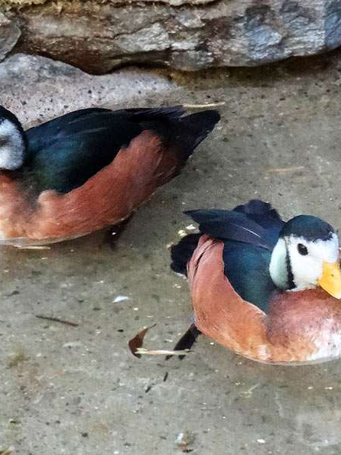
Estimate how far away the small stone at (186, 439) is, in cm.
283.8
